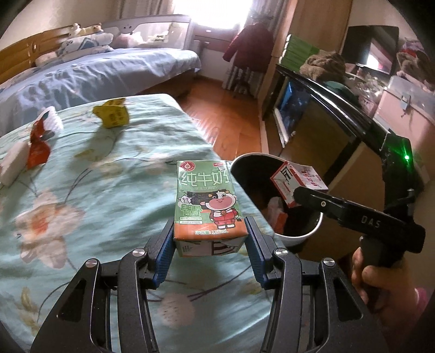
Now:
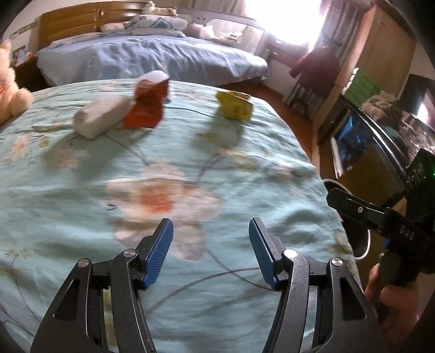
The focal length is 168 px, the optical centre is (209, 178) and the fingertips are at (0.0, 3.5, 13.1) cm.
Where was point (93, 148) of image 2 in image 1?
[10, 193]
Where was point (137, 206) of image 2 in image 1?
[30, 231]
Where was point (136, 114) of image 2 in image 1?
[33, 155]
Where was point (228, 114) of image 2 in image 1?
[107, 124]
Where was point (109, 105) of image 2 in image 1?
[15, 154]
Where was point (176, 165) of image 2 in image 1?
[52, 191]
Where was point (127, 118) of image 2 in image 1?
[28, 160]
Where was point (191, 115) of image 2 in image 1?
[77, 138]
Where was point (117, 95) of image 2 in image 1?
[21, 142]
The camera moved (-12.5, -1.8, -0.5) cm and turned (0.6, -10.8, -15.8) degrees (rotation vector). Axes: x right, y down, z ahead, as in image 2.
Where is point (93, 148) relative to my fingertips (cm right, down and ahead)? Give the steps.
Same point in image 1: (10, 193)
Lens distortion: too large to triangulate
Depth by eye ≈ 16.2 cm
Right of the camera ≈ -13.7 cm
Down from the camera ≈ -3.5 cm
Offset = (right, down, depth) − fingertips = (-13.7, -3.5, 16.2) − (0.0, 3.5, 13.1) = (-13.7, -7.0, 3.1) cm
If I closed now, would that point be between the fingertips? no
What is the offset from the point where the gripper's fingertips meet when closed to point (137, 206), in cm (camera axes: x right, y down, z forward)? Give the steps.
Same point in image 1: (30, 231)
Lens distortion: too large to triangulate
Depth by eye ≈ 13.7 cm
Right of the camera ≈ -6.3 cm
Down from the camera ≈ 2.5 cm
Offset = (right, down, depth) − fingertips = (-6.3, 2.5, 13.7) − (0.0, 3.5, 13.1) = (-6.3, -1.0, 0.6) cm
If I closed now, would that point be between the fingertips? no
